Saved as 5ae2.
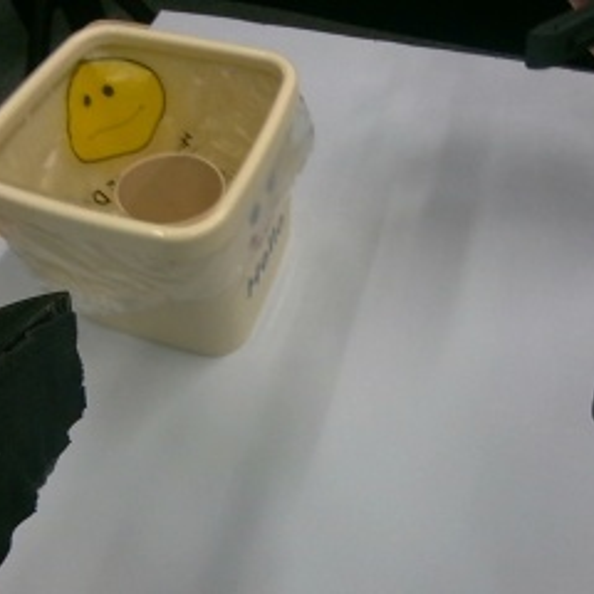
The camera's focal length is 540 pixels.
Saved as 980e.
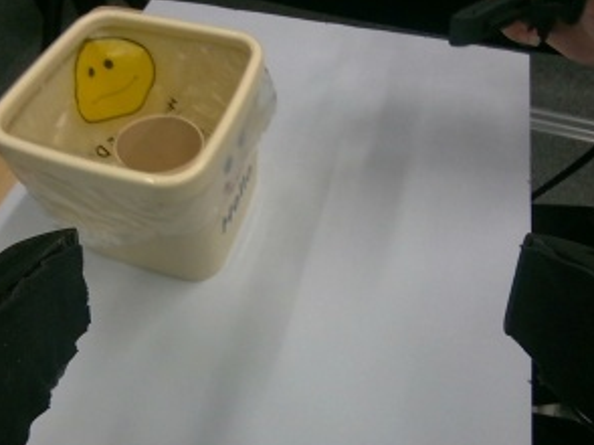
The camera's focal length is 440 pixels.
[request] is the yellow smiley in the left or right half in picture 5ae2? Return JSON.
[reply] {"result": "left"}
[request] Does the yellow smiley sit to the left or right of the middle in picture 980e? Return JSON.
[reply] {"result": "left"}
